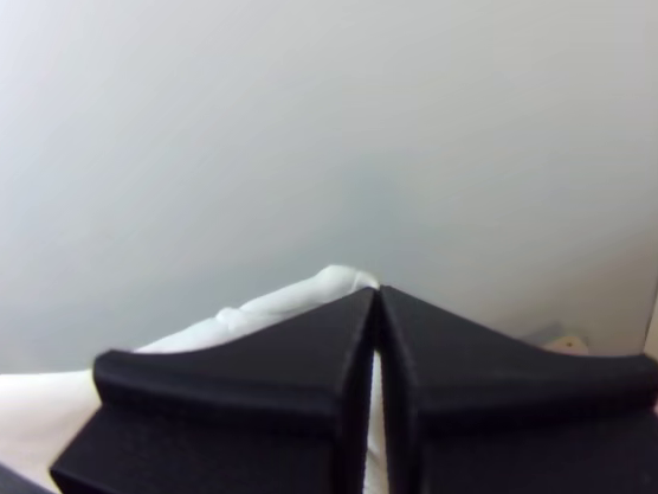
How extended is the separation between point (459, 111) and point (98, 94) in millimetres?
436

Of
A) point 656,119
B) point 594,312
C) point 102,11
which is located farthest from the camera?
point 594,312

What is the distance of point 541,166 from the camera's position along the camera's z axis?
0.49 meters

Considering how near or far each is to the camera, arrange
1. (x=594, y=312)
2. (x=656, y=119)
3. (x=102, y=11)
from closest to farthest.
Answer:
(x=102, y=11) < (x=656, y=119) < (x=594, y=312)

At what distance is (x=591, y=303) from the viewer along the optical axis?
65.5 cm

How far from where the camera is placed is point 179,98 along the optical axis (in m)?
0.42

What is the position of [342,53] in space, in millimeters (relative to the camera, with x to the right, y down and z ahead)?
(11, -207, 405)

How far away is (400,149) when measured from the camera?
46.8 cm

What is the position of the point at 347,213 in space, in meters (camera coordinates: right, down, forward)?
(0.023, -0.041, 0.507)

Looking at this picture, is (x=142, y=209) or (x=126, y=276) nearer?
(x=142, y=209)

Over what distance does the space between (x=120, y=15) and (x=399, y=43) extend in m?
0.32

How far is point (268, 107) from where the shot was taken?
16.94 inches

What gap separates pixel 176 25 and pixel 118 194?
22.1cm

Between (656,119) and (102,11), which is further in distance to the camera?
(656,119)

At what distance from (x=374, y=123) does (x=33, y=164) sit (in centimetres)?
45.7

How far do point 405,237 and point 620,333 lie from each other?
61.8cm

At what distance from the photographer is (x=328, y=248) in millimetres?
530

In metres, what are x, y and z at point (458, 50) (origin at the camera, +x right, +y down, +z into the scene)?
(0.146, -0.224, 0.409)

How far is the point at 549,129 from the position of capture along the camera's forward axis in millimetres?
468

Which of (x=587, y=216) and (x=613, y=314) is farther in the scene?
(x=613, y=314)

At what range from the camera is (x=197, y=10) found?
1.202ft

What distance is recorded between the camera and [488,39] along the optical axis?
40.2 cm

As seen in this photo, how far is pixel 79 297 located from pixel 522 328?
73.7 centimetres
